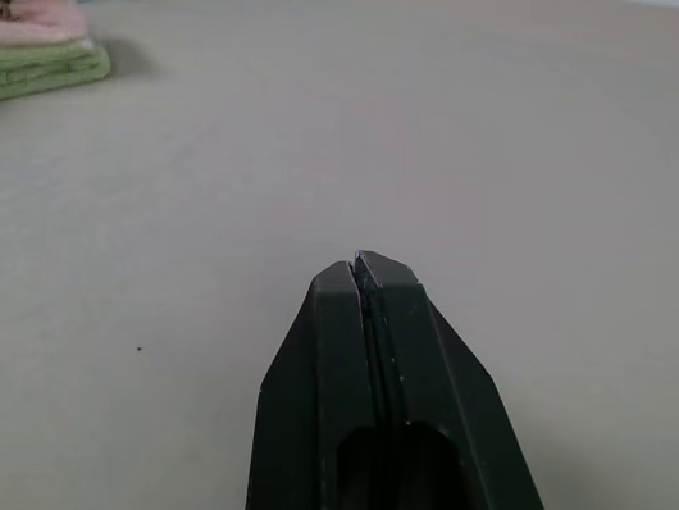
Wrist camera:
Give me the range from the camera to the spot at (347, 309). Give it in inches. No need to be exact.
3 in

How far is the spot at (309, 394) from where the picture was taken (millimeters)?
64 mm

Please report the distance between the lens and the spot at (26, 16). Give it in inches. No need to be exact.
15 in

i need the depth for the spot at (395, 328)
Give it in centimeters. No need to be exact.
7 cm

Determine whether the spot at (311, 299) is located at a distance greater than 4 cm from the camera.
Yes

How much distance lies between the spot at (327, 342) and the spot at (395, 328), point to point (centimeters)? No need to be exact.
1 cm

